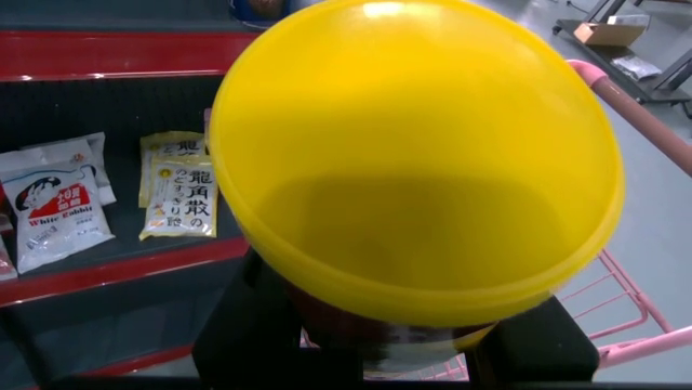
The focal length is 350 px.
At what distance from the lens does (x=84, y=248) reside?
0.61m

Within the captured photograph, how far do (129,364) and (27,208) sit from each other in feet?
1.59

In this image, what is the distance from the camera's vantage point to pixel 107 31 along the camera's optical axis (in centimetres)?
31.6

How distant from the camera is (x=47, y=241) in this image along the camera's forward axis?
23.13 inches

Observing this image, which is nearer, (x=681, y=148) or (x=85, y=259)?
(x=681, y=148)

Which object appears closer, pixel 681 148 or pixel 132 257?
pixel 681 148

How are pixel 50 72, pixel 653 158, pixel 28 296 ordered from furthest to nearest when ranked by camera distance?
pixel 653 158 > pixel 28 296 > pixel 50 72

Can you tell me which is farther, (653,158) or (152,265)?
(653,158)

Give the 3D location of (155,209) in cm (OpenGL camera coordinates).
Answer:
(-34.5, -2.2, -65.1)

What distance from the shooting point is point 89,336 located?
87.6 cm

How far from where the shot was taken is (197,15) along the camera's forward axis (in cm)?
35.6

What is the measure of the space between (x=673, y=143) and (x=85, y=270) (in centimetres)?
89.2

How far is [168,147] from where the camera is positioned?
0.74 m

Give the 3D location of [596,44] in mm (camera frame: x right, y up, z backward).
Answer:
(1872, 1129, -2584)

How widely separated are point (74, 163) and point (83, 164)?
0.051ft

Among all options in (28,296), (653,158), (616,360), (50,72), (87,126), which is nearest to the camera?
(50,72)

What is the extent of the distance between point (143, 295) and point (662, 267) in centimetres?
212.8

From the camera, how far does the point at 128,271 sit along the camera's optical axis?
0.63 meters

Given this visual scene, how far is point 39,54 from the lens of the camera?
0.30 meters

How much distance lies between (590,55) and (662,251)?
1.57 metres

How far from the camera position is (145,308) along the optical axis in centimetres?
92.8

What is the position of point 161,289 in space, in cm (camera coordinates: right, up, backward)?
(-48.5, -24.6, -95.0)

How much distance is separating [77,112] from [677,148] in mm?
977
